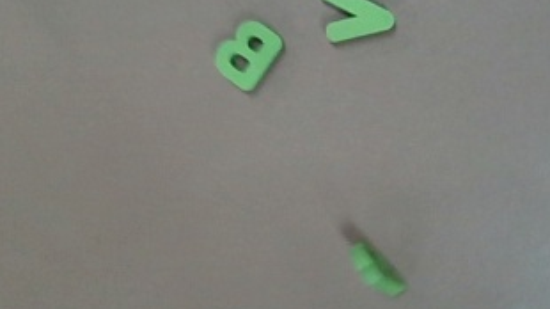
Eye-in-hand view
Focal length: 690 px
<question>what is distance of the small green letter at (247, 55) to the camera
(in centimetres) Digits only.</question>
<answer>33.8</answer>
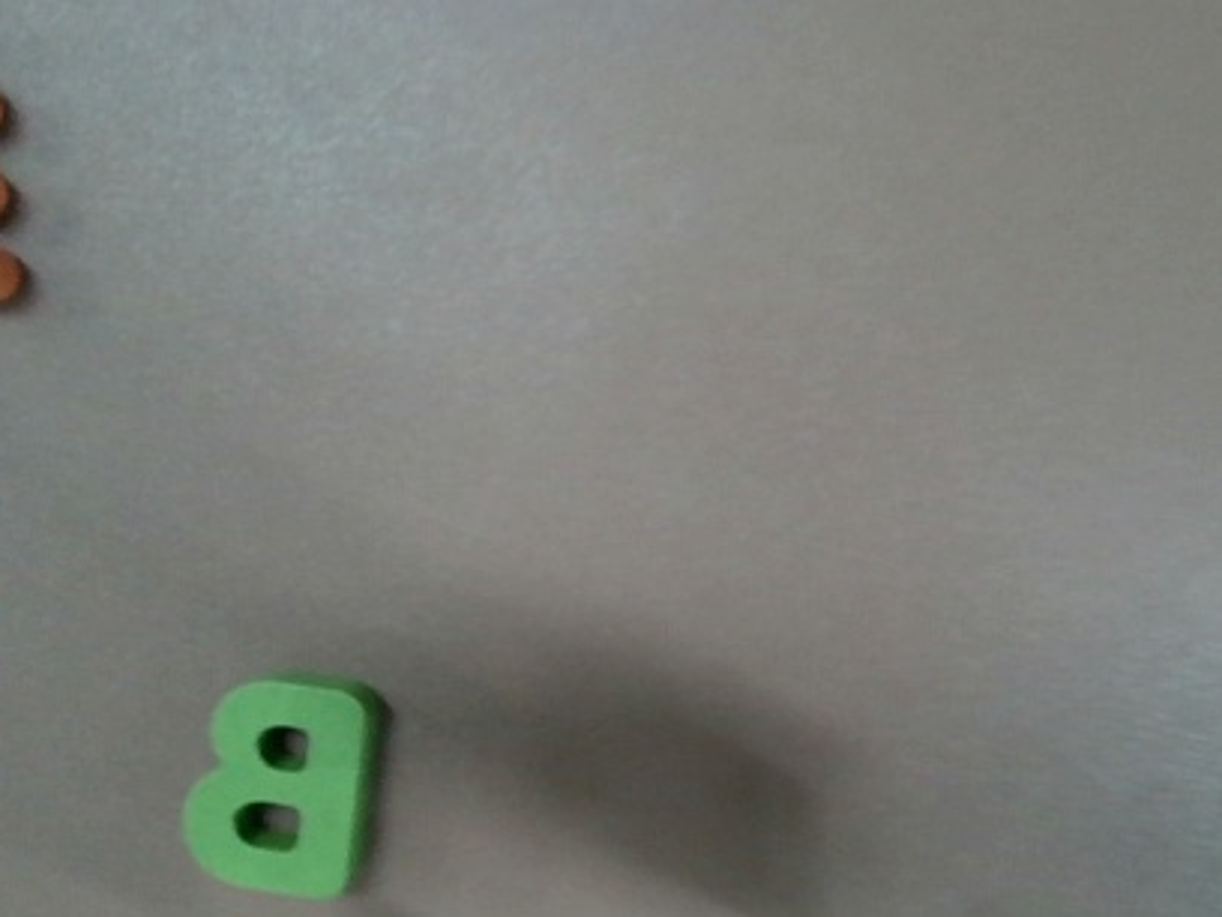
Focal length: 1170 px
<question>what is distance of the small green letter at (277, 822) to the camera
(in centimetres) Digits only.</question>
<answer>17.5</answer>
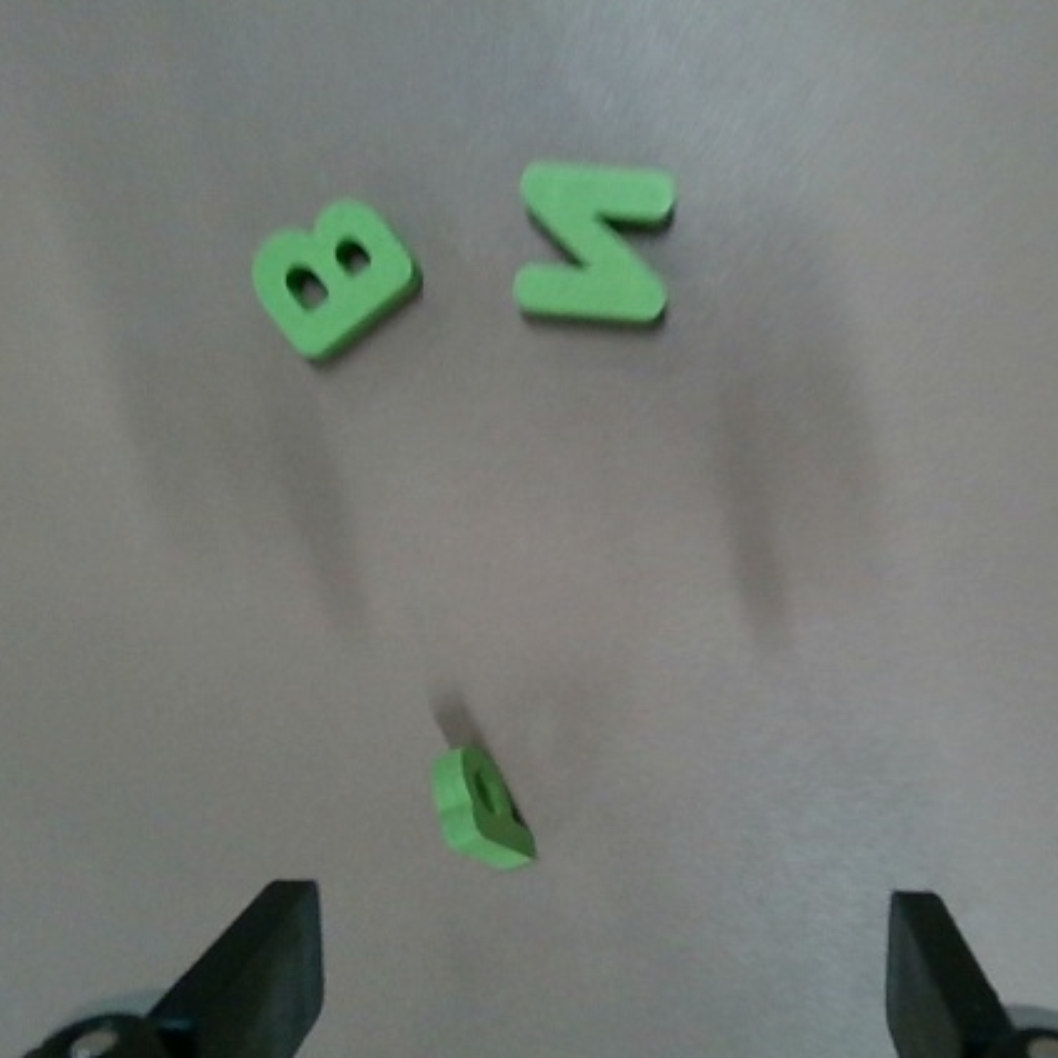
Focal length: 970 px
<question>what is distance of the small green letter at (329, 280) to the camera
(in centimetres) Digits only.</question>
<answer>20.2</answer>
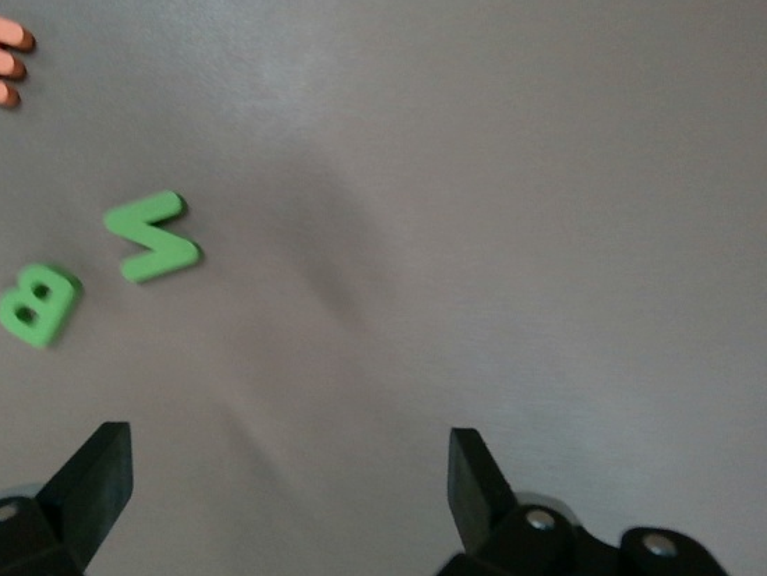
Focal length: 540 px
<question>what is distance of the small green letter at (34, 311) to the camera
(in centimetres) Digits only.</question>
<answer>22.6</answer>
